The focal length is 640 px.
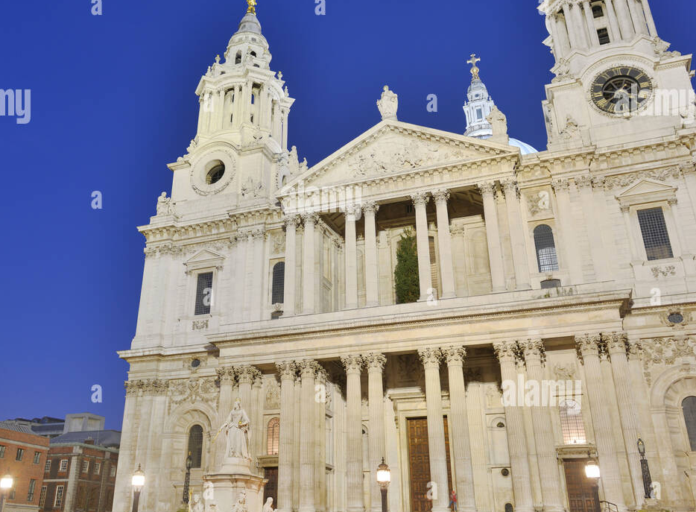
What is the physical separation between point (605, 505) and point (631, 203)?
16.8m

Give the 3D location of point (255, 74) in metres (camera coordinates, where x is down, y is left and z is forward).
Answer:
(-14.95, 7.64, 52.23)

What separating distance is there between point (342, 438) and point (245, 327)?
27.7ft

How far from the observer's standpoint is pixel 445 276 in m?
36.7

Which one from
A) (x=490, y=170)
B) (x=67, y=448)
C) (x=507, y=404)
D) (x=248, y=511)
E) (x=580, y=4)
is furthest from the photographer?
(x=67, y=448)

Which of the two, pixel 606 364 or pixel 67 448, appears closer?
pixel 606 364

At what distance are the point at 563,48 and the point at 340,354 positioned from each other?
26.9 meters

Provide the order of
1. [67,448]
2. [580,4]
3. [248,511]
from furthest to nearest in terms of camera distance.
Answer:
[67,448], [580,4], [248,511]

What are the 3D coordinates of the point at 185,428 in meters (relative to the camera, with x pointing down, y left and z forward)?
(10.98, 10.32, 40.92)

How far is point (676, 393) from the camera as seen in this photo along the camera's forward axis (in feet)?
108

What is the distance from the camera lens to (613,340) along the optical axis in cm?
3170

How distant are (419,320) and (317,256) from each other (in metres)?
9.06

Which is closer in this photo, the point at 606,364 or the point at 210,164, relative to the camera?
the point at 606,364

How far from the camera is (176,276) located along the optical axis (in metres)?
45.4

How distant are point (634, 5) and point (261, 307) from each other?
32369 millimetres

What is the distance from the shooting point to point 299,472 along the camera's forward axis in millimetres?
33239

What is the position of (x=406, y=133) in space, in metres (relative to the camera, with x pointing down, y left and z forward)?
(-7.70, -3.64, 40.27)

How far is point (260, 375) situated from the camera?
3763 cm

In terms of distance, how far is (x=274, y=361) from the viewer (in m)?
36.3

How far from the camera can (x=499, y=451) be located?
34082mm

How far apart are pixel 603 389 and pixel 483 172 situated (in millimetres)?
13798

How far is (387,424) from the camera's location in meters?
36.5
